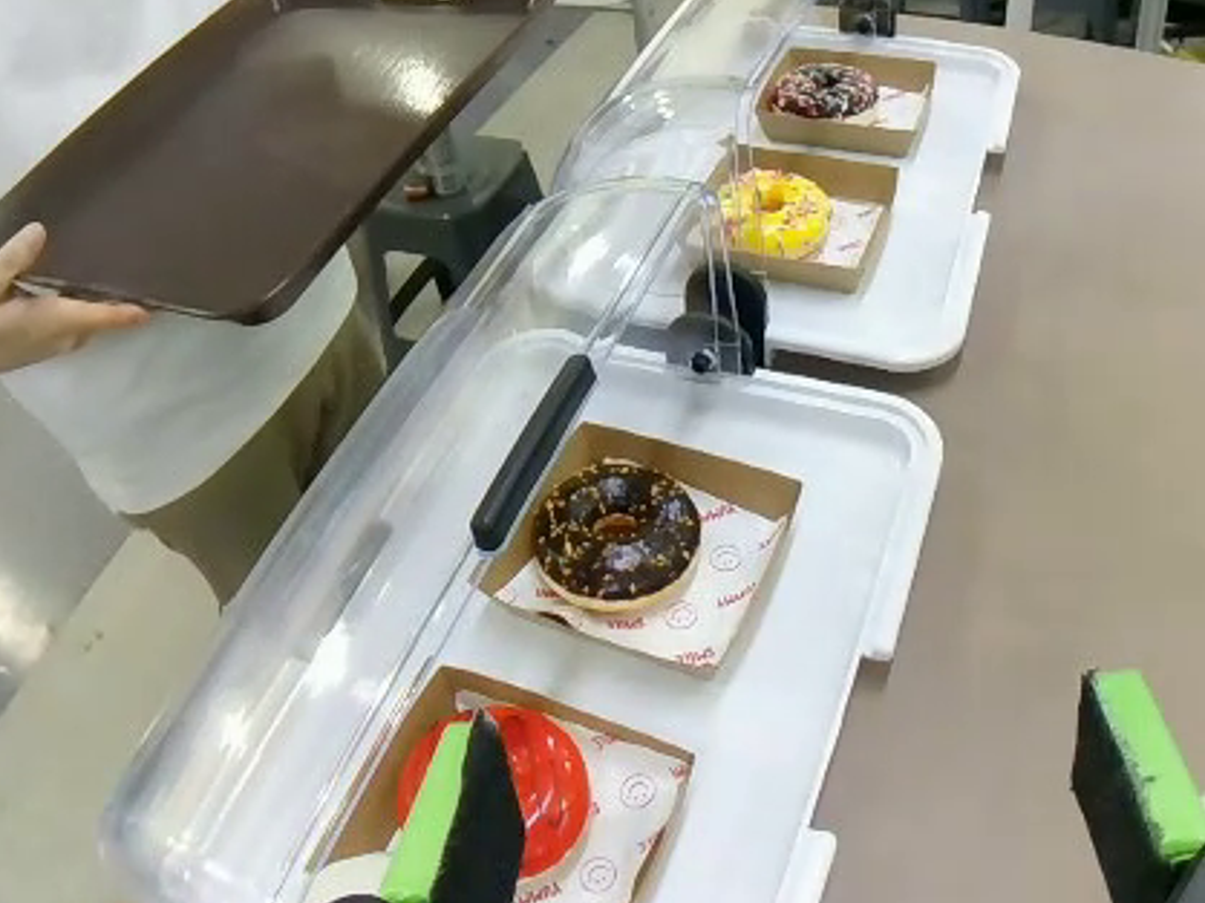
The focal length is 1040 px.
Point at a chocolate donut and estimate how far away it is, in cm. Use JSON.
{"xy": [618, 535], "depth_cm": 56.2}
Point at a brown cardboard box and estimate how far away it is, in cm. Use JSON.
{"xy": [750, 486], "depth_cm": 59.4}
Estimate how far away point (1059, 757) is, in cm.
49.2
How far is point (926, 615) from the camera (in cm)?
55.6
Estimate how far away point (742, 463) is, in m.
0.59
